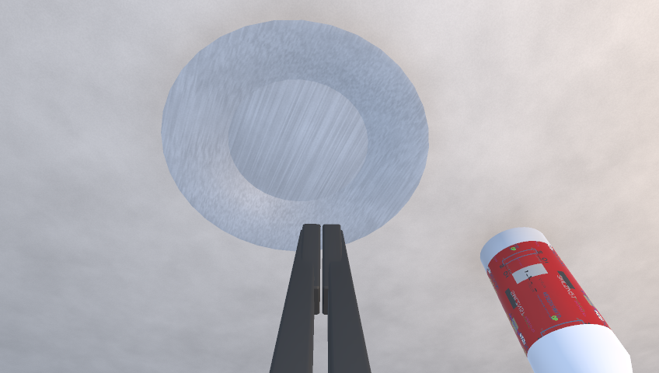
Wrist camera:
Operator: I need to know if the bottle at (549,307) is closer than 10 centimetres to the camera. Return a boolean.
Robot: False
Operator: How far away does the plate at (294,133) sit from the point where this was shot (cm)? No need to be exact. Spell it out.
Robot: Twenty-two centimetres.
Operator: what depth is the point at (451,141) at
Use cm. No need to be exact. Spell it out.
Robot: Twenty-three centimetres.
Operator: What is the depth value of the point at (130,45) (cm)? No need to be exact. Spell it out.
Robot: Nineteen centimetres.
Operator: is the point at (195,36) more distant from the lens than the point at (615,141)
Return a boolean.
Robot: False
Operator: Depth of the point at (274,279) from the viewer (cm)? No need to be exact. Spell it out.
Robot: Thirty-one centimetres.
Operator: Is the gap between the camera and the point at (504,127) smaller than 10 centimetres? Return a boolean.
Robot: False
